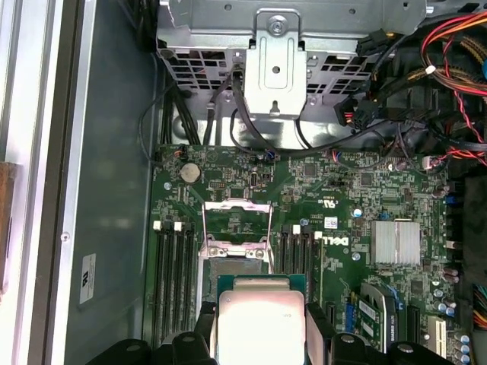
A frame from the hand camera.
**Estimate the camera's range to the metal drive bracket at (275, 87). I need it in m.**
The metal drive bracket at (275, 87) sits about 0.234 m away.

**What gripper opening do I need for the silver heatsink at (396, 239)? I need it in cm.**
Probably around 4.6 cm.

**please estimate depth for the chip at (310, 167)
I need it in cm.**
It's about 31.1 cm away.

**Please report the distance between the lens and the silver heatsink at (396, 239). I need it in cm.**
Maybe 29.3 cm.

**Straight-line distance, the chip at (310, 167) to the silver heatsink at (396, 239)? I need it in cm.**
Somewhere around 11.0 cm.

